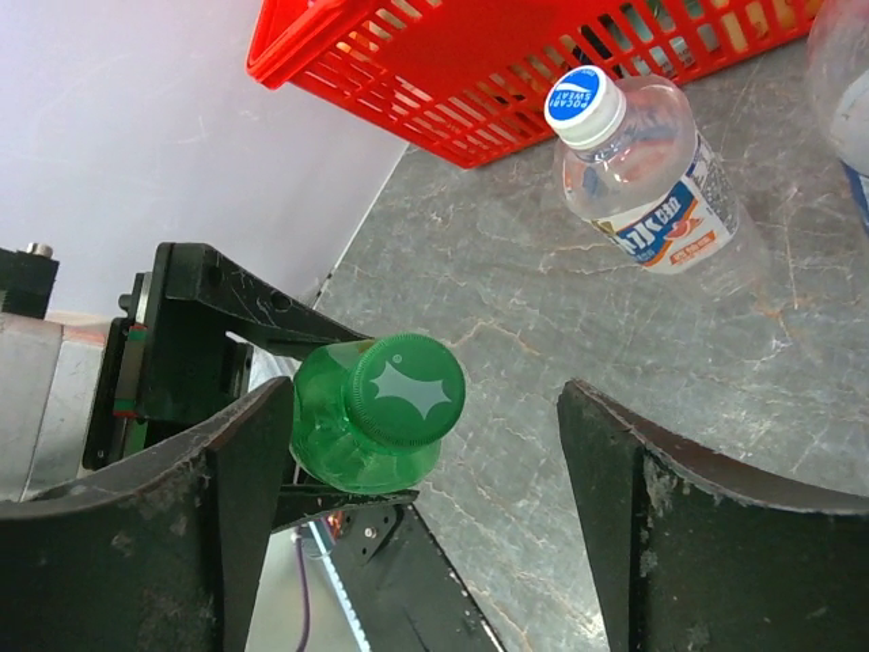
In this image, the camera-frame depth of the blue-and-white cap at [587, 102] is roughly 0.220 m.
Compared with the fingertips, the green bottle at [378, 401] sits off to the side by 0.012 m left.
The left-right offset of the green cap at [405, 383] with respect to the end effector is 0.005 m left.
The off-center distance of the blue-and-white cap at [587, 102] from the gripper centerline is 0.068 m right.
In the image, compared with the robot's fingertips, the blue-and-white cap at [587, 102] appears higher.
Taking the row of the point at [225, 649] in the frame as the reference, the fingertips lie above it.
